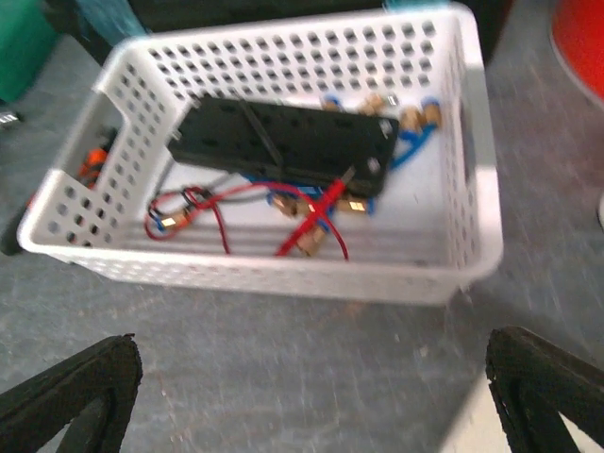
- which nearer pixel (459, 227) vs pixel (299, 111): pixel (459, 227)
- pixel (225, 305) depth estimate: 0.28 m
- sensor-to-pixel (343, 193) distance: 0.28 m
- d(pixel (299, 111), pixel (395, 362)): 0.21 m
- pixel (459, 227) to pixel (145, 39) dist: 0.30 m
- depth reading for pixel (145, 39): 0.32 m
